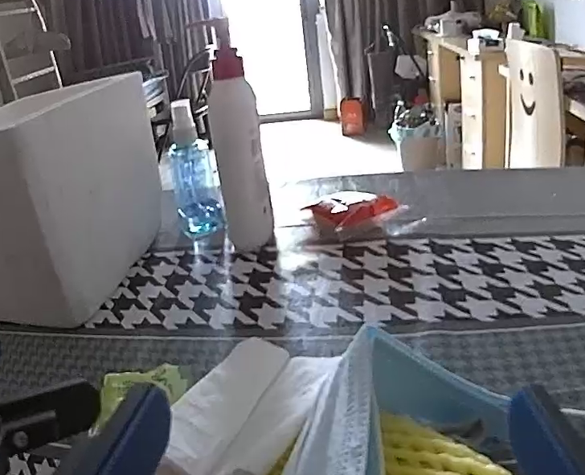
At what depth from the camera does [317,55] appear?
3.70 metres

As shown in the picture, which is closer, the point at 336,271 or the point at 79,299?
the point at 79,299

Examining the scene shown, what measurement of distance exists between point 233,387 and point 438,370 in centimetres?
9.3

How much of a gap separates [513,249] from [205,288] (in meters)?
0.25

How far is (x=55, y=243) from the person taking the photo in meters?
0.32

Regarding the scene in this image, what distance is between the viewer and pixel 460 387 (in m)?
0.19

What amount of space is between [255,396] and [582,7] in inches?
87.42

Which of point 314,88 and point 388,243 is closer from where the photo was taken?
point 388,243

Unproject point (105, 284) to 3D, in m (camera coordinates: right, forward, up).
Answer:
(-0.151, 0.376, -0.037)

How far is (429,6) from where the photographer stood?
3281mm

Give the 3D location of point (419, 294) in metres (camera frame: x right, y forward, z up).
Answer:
(0.089, 0.340, -0.040)

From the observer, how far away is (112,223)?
0.39 m

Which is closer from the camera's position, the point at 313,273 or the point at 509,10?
the point at 313,273

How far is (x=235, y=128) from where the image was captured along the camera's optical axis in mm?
380

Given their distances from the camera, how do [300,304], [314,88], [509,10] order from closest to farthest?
[300,304] → [509,10] → [314,88]

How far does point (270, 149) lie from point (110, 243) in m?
2.96

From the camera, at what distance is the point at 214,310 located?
0.36m

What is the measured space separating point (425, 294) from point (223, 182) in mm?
184

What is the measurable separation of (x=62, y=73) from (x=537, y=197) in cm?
409.5

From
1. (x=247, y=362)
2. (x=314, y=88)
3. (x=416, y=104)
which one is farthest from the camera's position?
(x=314, y=88)

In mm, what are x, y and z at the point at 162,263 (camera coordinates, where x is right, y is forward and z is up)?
(-117, 434, -22)

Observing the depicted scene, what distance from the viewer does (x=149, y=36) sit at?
10.585ft

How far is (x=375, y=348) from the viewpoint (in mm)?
181
